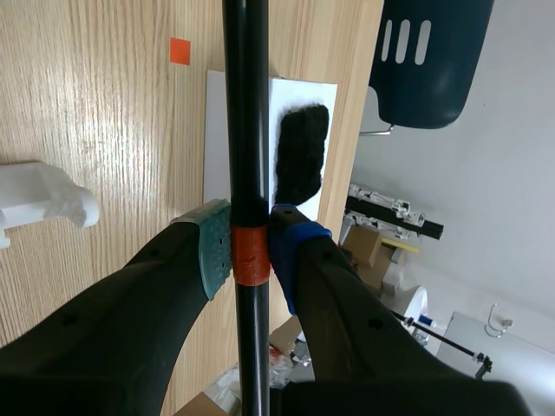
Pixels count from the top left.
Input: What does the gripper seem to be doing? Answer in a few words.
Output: gripping a black rod
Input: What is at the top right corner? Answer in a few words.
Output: dark chair or seat with slots
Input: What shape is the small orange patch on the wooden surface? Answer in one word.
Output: square
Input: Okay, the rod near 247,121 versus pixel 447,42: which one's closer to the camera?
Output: The rod near 247,121
